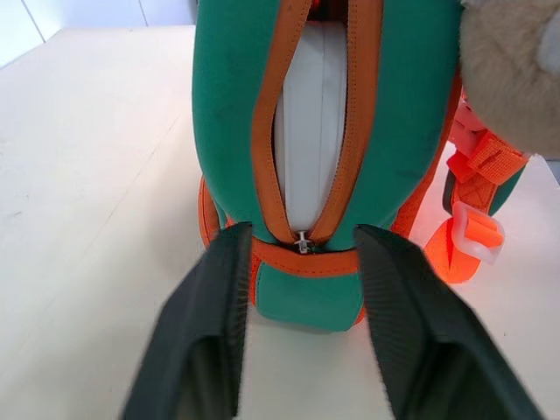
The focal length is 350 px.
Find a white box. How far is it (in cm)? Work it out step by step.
Location: (308, 131)
Edge pixels: (275, 124), (343, 130)
Apparent size = √((343 − 275)² + (130 − 124)²) = 68 px
Physical size ≈ 2.1 cm
Distance = focal length × physical size / apparent size = 350 × 2.1 / 68 = 10.8 cm
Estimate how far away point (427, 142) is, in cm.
10.7
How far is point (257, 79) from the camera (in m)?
0.097
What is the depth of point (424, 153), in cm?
10.9
